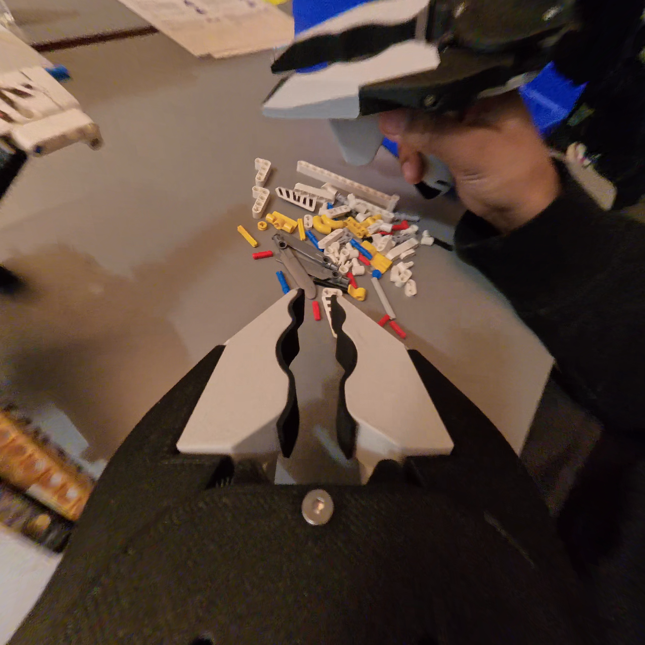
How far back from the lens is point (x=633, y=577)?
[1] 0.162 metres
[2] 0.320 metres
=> 1
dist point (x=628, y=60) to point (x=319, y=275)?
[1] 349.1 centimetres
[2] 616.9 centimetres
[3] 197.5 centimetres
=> 3
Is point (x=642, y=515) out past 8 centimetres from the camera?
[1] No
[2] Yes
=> 2
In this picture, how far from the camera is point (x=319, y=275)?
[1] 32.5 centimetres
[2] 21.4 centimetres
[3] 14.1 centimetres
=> 2
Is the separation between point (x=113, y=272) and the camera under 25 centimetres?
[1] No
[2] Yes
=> 2
